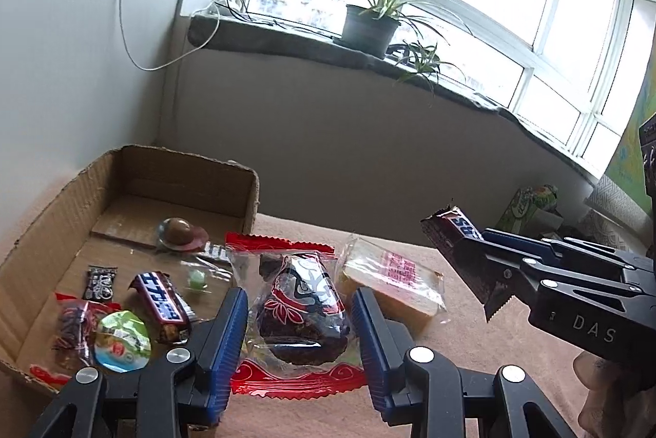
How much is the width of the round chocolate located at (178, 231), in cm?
3.0 centimeters
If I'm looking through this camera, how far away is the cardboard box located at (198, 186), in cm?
33.5 centimeters
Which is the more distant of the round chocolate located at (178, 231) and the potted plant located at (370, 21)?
the potted plant
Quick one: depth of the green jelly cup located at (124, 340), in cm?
17.4 centimeters
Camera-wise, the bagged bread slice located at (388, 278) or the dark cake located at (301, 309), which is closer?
the dark cake
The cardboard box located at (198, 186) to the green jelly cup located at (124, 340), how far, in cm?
19.8 centimeters
